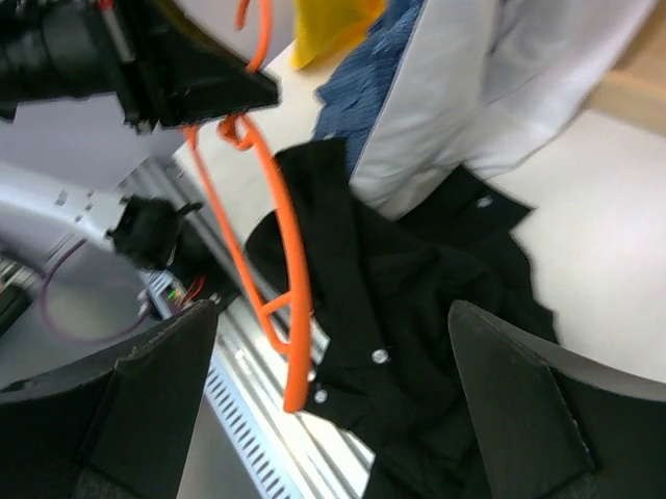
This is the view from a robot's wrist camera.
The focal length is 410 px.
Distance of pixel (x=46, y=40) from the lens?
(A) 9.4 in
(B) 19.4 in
A

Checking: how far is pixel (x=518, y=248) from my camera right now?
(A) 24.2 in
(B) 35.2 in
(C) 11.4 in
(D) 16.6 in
D

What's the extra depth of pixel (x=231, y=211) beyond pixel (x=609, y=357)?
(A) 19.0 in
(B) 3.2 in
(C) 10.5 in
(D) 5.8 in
C

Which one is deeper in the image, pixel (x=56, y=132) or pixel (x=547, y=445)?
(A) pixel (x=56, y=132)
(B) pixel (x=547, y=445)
A

